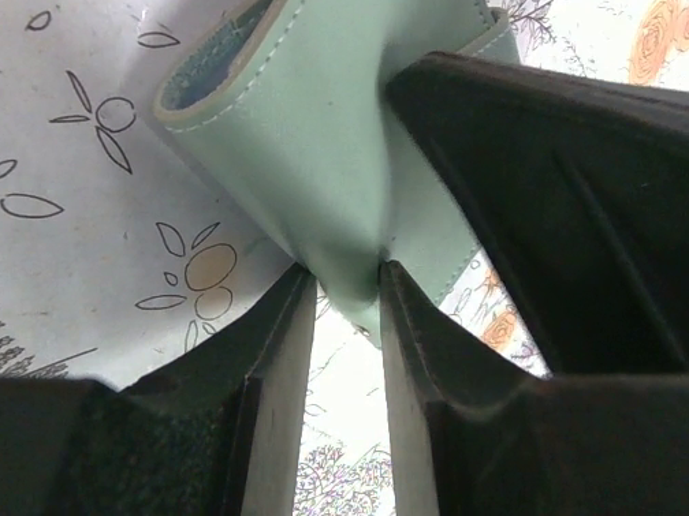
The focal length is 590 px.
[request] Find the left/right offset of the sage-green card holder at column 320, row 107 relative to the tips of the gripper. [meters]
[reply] Left 0.005 m.
